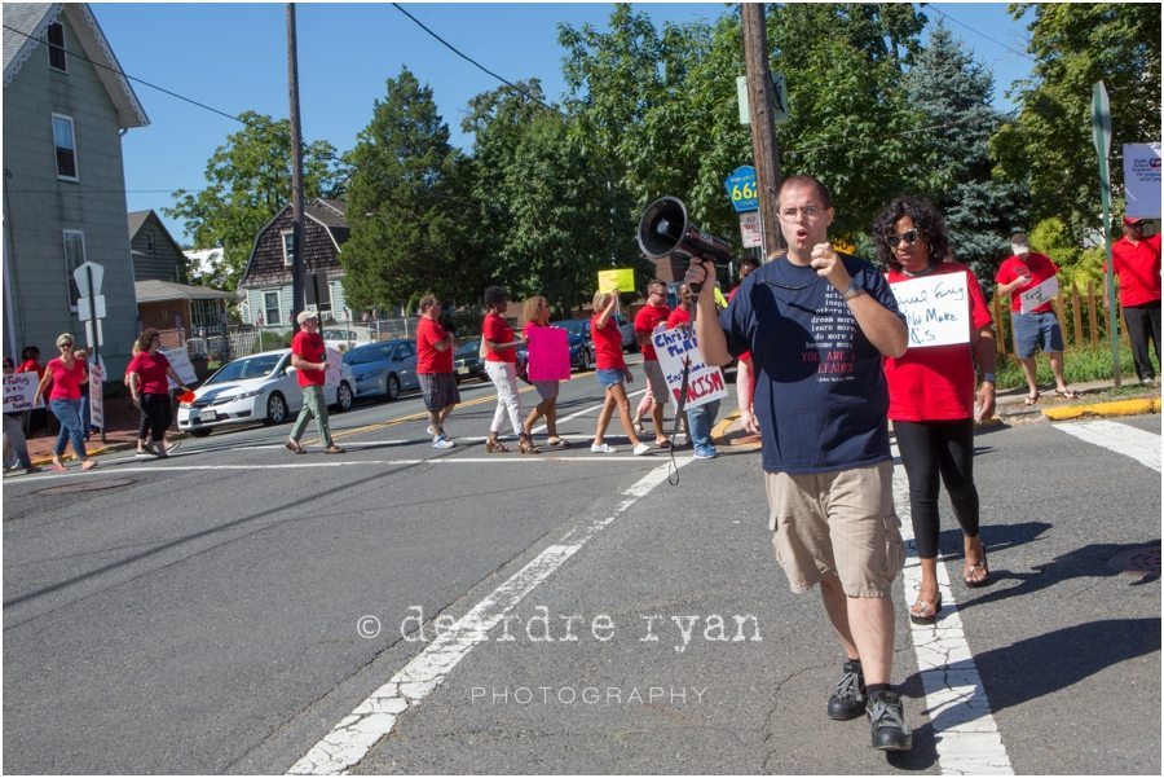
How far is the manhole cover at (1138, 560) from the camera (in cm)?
591.6
